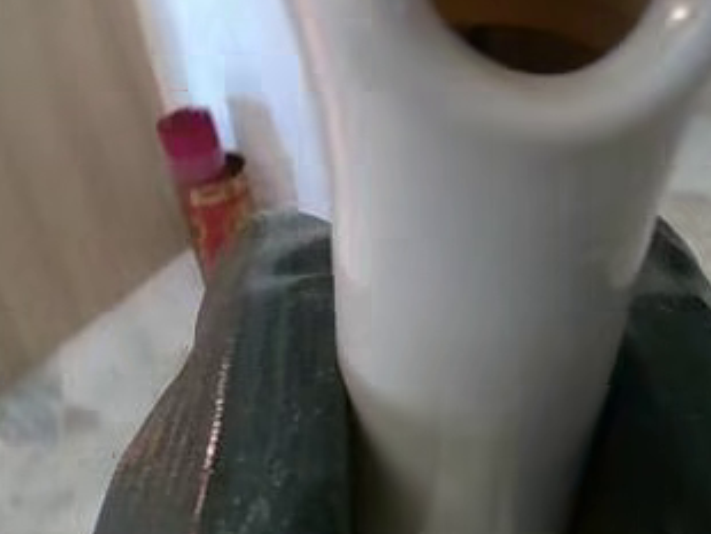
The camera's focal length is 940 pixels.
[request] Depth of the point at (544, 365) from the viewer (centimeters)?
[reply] About 6.2 cm.
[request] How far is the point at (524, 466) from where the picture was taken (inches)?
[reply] About 2.7 in.
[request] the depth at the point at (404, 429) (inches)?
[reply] About 2.6 in.
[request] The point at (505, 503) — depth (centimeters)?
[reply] About 7.2 cm.
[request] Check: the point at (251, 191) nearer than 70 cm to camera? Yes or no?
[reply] No.
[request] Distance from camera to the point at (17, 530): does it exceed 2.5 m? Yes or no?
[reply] No.
